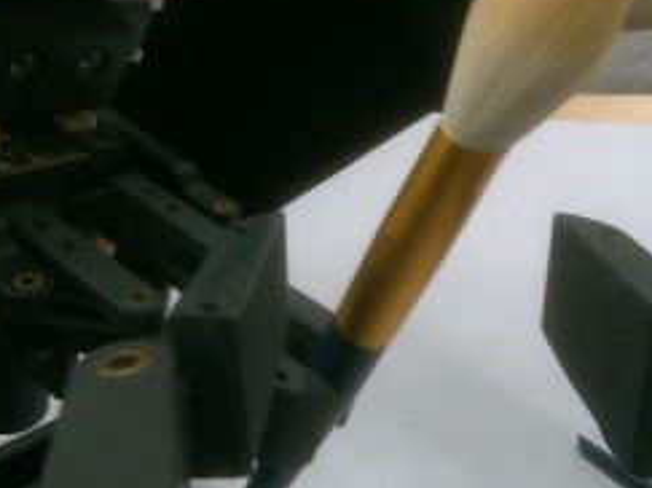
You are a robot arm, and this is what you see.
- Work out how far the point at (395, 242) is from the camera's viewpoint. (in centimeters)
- 8.3 cm
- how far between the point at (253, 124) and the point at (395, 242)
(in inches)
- 43.9 in
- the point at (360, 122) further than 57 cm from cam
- Yep
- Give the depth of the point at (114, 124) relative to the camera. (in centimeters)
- 17.9 cm
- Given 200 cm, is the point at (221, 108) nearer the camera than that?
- Yep
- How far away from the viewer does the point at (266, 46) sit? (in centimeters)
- 117.7 cm
